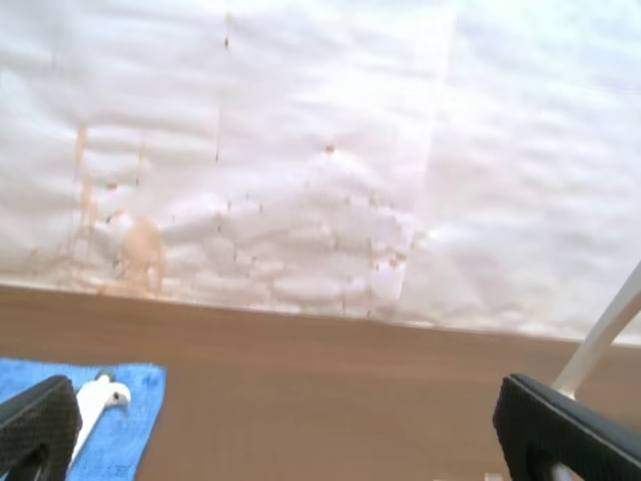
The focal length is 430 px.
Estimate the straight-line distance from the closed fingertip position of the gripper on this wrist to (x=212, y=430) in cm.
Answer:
33.9

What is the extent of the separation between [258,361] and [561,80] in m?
0.580

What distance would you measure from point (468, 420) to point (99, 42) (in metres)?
0.628

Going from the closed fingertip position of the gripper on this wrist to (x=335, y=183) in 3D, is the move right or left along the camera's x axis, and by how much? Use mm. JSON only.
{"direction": "right", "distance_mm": 30}

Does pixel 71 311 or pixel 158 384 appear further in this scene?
pixel 71 311

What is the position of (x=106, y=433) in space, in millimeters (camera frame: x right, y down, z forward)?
(-185, 167, 354)

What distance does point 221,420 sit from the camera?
1.335 ft

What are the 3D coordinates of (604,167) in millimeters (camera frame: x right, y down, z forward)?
(430, -111, 703)

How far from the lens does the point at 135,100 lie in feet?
1.794

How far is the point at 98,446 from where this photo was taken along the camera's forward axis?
0.339 m

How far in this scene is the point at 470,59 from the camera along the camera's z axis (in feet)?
2.042

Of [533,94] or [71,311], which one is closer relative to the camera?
[71,311]

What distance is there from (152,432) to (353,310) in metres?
0.371

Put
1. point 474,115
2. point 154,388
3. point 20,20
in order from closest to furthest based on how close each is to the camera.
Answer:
point 154,388, point 20,20, point 474,115

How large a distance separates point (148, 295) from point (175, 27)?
369mm

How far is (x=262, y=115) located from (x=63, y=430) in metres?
0.538

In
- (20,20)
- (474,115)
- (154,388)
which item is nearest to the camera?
(154,388)

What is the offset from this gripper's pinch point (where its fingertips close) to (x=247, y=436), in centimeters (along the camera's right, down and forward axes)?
(-5.8, 14.5, 29.9)

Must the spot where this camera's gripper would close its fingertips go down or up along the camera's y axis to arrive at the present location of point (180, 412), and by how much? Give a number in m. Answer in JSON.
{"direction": "down", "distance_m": 0.130}

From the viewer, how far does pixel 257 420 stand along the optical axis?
41.8 centimetres

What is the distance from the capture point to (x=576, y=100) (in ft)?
2.195

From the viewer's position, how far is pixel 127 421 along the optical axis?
373 mm

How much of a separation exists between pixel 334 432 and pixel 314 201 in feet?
1.037

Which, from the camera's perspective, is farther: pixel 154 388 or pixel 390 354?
pixel 390 354

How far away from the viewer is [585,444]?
0.070 m

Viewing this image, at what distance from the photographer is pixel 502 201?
68.4 cm

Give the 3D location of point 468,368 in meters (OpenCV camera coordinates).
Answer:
(0.196, 0.171, 0.599)
